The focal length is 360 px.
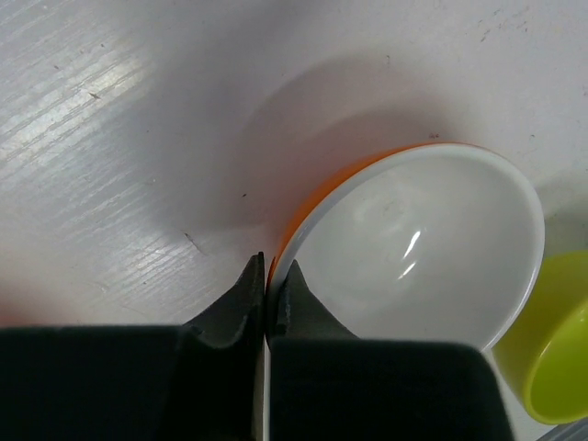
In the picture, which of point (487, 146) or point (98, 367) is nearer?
point (98, 367)

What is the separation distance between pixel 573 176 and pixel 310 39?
0.183 m

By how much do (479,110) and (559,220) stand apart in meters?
0.108

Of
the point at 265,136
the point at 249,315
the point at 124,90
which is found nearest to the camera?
the point at 249,315

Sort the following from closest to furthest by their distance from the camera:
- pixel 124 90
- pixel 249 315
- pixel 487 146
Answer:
pixel 249 315 < pixel 124 90 < pixel 487 146

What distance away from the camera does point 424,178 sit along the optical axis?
15.5 centimetres

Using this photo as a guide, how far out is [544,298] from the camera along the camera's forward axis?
0.185 meters

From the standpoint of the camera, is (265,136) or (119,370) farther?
(265,136)

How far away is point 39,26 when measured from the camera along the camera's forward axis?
0.377 ft

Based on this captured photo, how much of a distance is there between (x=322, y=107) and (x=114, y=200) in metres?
0.094

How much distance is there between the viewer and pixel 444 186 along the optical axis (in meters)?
0.154

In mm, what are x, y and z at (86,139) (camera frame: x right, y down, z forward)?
(-76, -31, 132)

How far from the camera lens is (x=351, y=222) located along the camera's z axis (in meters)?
0.174

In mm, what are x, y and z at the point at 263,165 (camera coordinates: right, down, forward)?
(-13, -25, 156)

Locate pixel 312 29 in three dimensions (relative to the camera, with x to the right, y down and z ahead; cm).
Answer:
(0.8, -7.5, 13.9)

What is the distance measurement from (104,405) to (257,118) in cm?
13.1

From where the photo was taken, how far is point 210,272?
170 millimetres

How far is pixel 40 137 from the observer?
12.7 cm

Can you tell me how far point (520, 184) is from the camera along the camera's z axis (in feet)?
0.433

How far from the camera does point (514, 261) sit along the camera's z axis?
15.4 cm

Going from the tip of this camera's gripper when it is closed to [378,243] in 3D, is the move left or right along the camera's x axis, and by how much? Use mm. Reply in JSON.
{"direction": "right", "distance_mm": 49}

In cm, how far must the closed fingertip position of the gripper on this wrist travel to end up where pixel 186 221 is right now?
4.4

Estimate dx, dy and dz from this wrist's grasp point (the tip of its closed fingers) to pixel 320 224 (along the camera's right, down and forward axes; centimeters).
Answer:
(1.9, -1.7, 1.9)

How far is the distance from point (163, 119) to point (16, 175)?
5.7cm

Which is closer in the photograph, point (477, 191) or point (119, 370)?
point (119, 370)

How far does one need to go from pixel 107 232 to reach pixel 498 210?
0.162m

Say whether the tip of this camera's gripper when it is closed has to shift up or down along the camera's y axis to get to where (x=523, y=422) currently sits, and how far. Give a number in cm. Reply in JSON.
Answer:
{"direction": "down", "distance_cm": 16.5}
